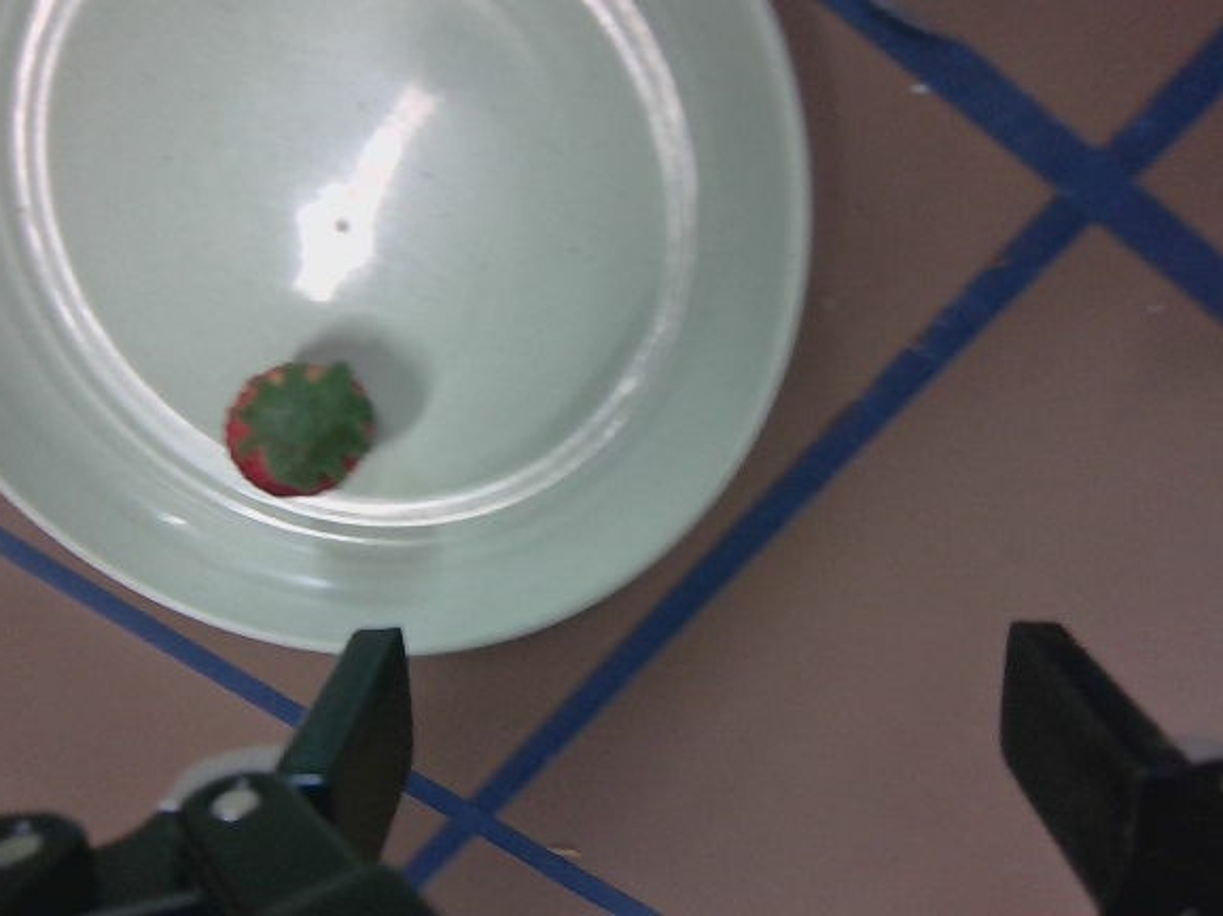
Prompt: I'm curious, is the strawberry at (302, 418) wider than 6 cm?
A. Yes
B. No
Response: B

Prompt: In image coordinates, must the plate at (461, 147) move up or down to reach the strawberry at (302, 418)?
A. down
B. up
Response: A

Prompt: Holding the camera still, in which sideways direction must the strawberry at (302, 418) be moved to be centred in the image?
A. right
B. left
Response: A

